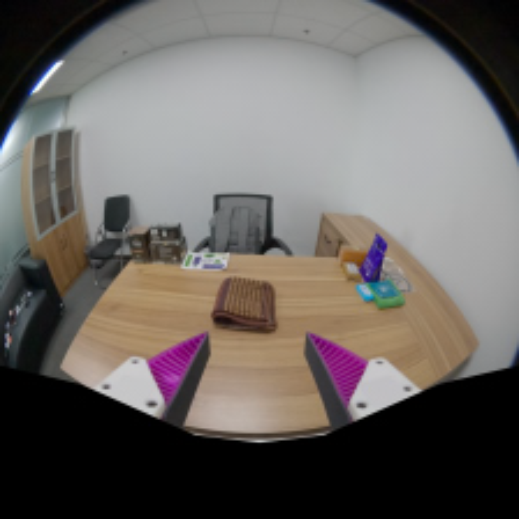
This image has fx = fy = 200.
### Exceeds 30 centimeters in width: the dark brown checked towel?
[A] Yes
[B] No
B

